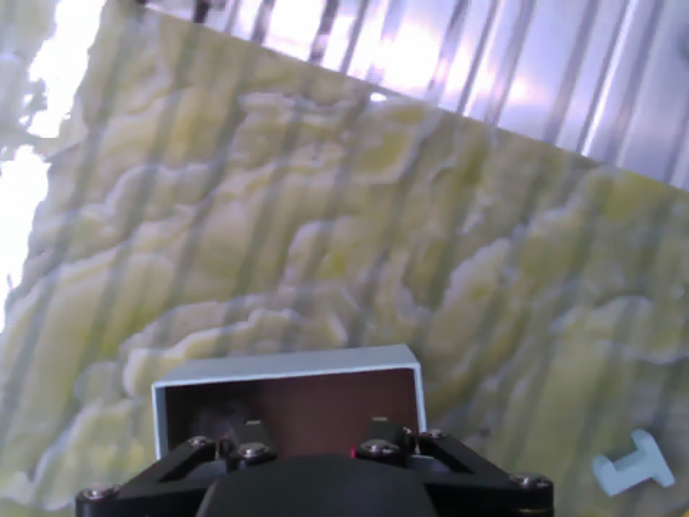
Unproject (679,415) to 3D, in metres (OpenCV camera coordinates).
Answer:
(0.211, 0.099, 0.418)

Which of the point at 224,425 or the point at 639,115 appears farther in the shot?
the point at 639,115

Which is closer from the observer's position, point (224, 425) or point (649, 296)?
point (224, 425)

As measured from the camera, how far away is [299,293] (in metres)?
0.417

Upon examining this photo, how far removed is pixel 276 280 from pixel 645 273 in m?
0.234

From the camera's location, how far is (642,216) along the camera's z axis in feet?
1.368

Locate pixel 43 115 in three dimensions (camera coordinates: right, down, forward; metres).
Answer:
(-0.194, -0.092, 0.414)

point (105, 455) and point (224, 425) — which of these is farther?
point (105, 455)

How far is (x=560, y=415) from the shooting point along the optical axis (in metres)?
0.418

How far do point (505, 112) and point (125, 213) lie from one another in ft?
0.829

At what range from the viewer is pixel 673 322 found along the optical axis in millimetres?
418

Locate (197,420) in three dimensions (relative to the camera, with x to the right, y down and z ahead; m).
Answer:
(-0.090, 0.098, 0.394)

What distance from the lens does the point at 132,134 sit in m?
0.415

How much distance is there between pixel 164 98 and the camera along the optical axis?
0.415 metres

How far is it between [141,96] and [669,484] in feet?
1.339

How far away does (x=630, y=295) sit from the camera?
41.8cm

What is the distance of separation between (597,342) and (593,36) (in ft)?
0.637

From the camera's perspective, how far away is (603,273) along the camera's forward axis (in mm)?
417

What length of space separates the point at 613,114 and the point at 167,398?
325mm

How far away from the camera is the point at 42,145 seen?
0.415m

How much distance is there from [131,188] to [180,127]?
51mm
